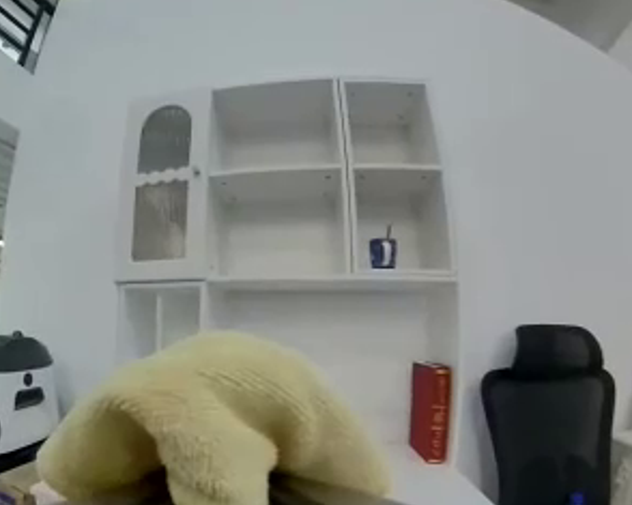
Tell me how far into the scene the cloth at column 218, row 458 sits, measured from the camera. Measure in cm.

6.4 centimeters

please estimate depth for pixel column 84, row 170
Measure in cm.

131.9 centimeters

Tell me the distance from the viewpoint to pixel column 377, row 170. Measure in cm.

97.1 centimeters

